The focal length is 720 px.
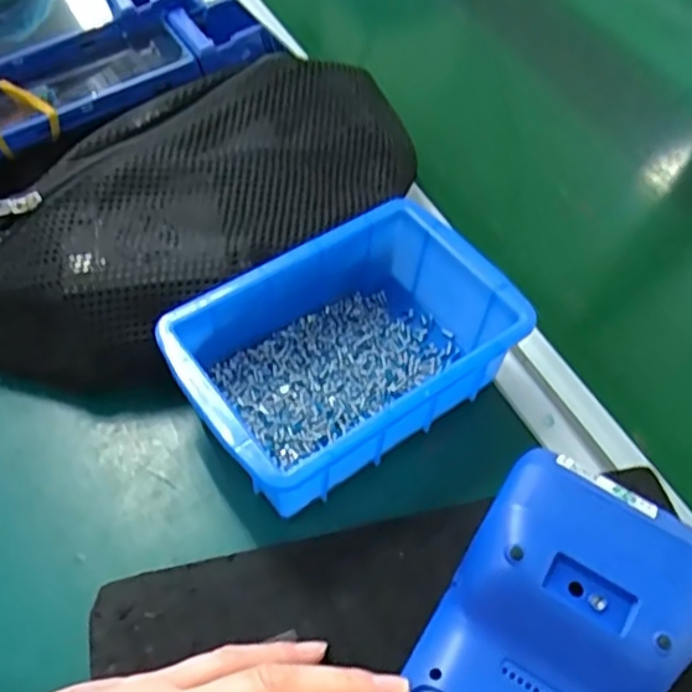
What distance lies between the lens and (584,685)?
0.247 metres

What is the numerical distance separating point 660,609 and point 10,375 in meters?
0.300

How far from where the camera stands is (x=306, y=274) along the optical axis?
0.347 meters

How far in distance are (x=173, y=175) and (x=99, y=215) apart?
4.1 centimetres

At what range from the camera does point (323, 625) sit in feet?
0.927

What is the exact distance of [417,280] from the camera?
1.267 ft

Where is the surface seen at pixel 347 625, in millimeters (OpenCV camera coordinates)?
(1, 110, 283)

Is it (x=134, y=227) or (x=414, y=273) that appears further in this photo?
(x=414, y=273)

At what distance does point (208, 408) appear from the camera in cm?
29.2

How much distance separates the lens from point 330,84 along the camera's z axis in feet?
1.348

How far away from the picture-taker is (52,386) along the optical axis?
1.139 ft

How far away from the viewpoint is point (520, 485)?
26.8cm

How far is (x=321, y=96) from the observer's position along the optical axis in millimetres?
403

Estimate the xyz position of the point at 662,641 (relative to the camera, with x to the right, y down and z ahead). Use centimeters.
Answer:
(10.4, 9.7, 23.5)

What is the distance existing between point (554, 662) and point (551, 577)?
31 mm

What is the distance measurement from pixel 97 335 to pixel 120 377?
23 mm

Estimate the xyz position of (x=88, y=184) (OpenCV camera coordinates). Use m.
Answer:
(-0.124, -0.078, 0.344)

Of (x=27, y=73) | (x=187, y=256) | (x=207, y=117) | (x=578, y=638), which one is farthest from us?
(x=27, y=73)

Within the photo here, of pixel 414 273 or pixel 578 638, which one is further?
pixel 414 273

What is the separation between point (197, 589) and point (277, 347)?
12.1 centimetres

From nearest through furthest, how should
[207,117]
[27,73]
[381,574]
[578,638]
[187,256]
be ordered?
[578,638], [381,574], [187,256], [207,117], [27,73]
